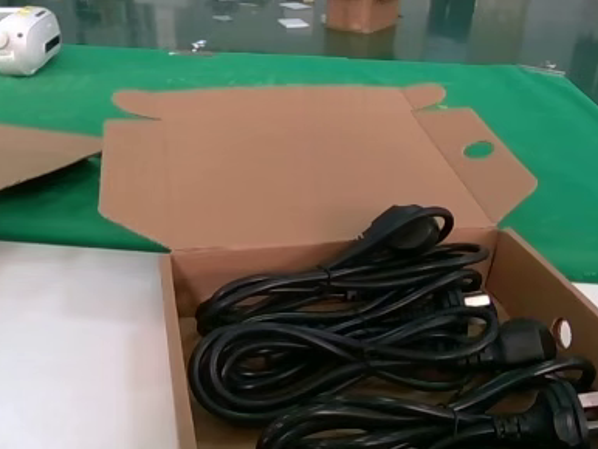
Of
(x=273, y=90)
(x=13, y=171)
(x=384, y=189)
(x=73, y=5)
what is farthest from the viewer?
(x=73, y=5)

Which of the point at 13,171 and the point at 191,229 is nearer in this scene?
the point at 191,229

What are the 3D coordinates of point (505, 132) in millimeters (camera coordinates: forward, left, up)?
(697, -233, 103)

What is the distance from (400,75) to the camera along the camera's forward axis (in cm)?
87.8

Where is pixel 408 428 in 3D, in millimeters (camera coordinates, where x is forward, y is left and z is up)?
(285, -52, -98)

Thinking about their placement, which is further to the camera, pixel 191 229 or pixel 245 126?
pixel 245 126

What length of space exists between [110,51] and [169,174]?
0.563 m

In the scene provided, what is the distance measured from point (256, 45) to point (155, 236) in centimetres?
310.3

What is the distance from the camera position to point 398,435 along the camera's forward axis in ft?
0.925

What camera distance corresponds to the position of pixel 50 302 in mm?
420

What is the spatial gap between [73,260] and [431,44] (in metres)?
3.275

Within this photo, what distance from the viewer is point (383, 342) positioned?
339 millimetres

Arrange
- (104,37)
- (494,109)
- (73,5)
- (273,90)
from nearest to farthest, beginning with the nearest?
(273,90) < (494,109) < (104,37) < (73,5)

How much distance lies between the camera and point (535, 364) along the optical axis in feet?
1.069

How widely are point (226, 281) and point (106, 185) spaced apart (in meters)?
0.109

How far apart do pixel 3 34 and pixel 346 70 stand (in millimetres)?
457

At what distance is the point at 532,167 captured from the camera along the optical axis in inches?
24.30

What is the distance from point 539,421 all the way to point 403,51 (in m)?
3.213

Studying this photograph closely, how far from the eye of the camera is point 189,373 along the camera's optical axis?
326mm

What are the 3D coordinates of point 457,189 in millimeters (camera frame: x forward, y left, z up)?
(463, -120, 26)

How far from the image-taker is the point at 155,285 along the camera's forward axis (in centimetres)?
44.3

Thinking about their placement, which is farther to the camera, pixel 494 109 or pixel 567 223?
pixel 494 109

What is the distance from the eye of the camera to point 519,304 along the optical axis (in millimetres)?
406
